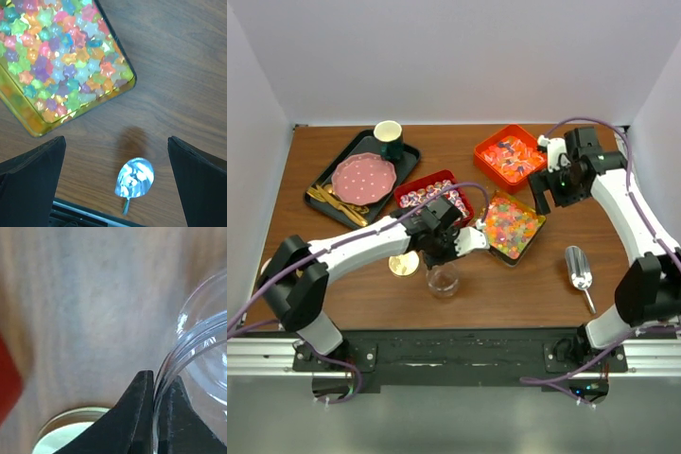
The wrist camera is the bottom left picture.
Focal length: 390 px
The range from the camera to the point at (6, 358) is 22.7 centimetres.
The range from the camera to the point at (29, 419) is 25.0 centimetres.
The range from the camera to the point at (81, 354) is 22.1 centimetres.
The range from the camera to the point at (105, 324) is 20.9 centimetres.
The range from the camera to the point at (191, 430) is 9.0 centimetres.
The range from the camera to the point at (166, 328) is 20.3 centimetres.
